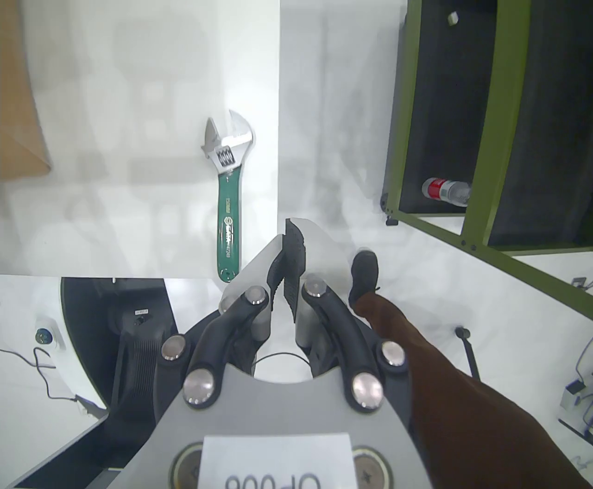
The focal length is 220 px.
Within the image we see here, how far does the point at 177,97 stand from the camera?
0.18 meters

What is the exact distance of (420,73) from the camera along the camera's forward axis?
0.62 metres

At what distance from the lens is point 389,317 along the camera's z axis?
719mm

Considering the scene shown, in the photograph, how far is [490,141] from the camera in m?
0.37

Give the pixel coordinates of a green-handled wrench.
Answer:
(229,194)

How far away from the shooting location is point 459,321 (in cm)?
105.9

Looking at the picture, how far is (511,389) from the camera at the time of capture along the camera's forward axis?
1.25m

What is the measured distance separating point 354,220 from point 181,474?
0.87 m

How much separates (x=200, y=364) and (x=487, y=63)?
103.0 cm

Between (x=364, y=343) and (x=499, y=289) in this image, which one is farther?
(x=499, y=289)

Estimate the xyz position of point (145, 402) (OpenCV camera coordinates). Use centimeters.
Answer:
(-39.1, 45.1, 57.9)

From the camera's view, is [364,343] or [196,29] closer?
[364,343]

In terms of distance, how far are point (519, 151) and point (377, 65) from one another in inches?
20.86

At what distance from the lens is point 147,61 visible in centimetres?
16.8

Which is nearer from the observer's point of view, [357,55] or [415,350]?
[415,350]

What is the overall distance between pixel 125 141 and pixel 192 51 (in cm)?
9.4

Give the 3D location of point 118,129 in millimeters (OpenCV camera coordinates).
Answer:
(-146, -92, 184)

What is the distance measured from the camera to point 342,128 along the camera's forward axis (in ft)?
2.48
